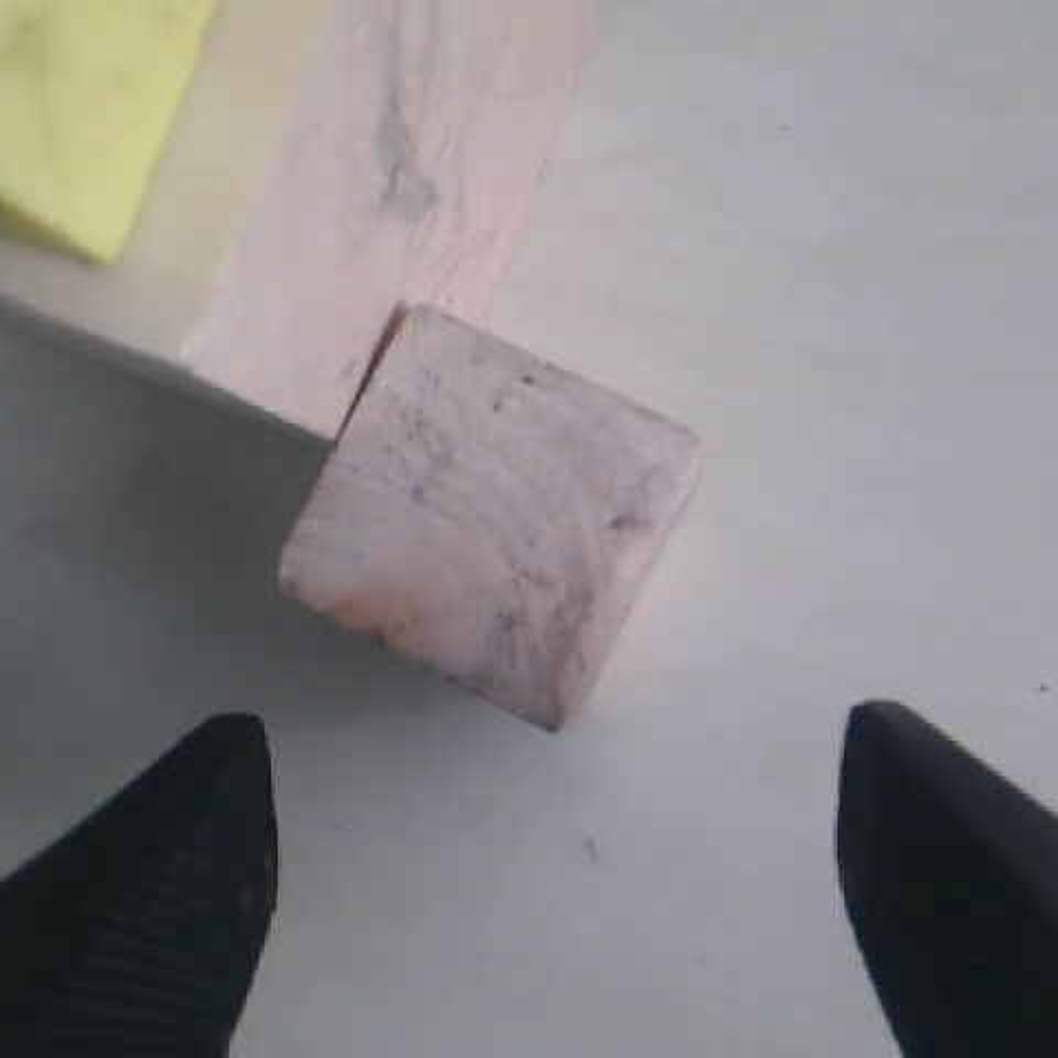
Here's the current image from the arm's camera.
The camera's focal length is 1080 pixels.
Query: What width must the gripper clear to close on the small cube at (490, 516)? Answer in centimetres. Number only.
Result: 4.0
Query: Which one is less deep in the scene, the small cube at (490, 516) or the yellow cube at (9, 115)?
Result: yellow cube
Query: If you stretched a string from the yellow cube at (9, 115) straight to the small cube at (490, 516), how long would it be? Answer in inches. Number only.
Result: 2.6
